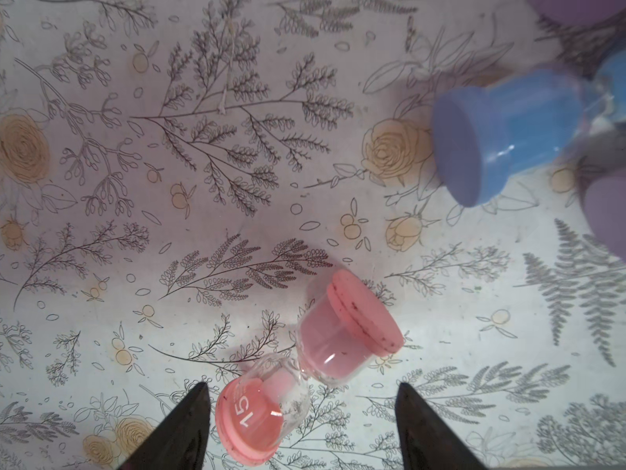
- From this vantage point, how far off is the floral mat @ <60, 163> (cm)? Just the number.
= 15.5
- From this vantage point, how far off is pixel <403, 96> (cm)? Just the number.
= 12.6
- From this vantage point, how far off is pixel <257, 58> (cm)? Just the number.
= 13.1
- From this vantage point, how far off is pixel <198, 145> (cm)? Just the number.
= 14.2
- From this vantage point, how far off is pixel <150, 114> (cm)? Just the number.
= 14.3
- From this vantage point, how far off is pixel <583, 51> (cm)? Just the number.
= 11.5
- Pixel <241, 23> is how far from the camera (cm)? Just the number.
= 12.9
